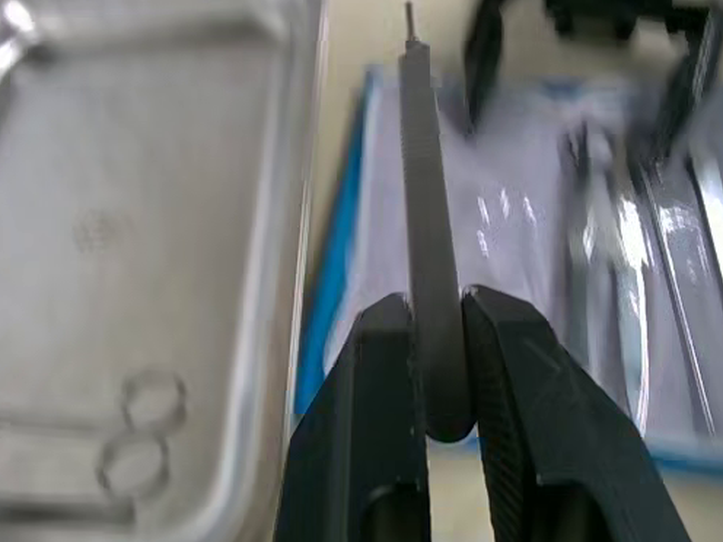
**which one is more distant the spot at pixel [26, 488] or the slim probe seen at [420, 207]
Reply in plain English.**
Of the spot at pixel [26, 488] and the slim probe seen at [420, 207], the one with the larger depth is the spot at pixel [26, 488].

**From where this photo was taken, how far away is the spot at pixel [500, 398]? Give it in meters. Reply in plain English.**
The spot at pixel [500, 398] sits 0.069 meters from the camera.

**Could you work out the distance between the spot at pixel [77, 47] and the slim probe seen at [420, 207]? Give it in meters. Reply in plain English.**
The 3D distance between the spot at pixel [77, 47] and the slim probe seen at [420, 207] comes to 0.299 meters.

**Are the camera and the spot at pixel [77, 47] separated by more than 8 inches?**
yes

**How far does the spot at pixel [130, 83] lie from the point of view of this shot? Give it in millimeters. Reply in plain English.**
Measured from the camera, the spot at pixel [130, 83] is 304 millimeters away.

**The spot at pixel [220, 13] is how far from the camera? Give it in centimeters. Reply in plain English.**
From the viewpoint of this photo, the spot at pixel [220, 13] is 31.0 centimeters away.

